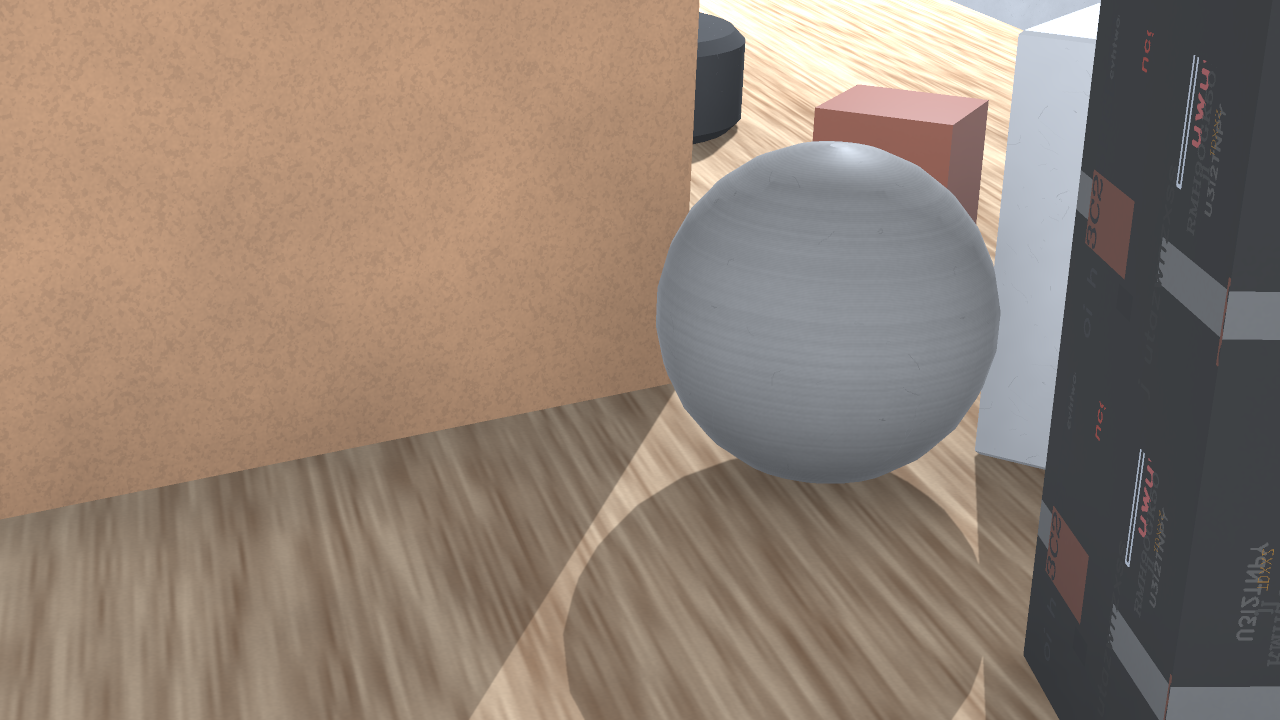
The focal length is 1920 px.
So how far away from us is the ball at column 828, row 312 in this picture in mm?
341
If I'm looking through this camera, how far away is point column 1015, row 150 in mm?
375
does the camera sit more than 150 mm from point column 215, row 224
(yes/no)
yes
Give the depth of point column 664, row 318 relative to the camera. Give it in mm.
365
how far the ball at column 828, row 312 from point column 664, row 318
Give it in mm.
38
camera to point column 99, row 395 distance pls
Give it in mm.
353
